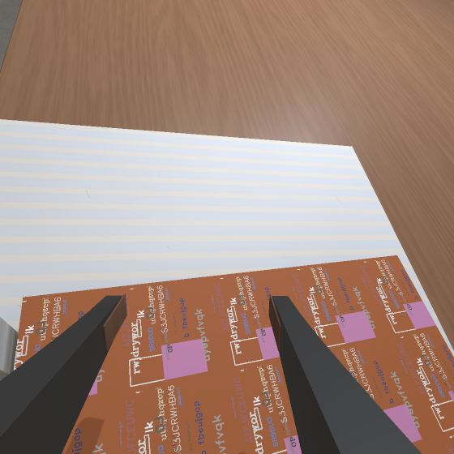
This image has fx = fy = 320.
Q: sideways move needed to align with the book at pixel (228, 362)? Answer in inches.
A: The off-center distance of the book at pixel (228, 362) from the gripper centerline is 0.5 in to the right.
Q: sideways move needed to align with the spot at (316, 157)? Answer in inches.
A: The off-center distance of the spot at (316, 157) from the gripper centerline is 4.2 in to the right.
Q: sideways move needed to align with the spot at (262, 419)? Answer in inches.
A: The off-center distance of the spot at (262, 419) from the gripper centerline is 1.2 in to the right.
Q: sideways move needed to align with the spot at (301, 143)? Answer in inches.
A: The off-center distance of the spot at (301, 143) from the gripper centerline is 3.7 in to the right.
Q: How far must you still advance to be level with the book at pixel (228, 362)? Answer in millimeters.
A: Moving straight along its axis, the tool tip reaches the level of the book at pixel (228, 362) after 24 mm.
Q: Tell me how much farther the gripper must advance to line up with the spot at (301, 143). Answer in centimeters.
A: The approach-axis offset between the TCP and the spot at (301, 143) is 21.3 cm.
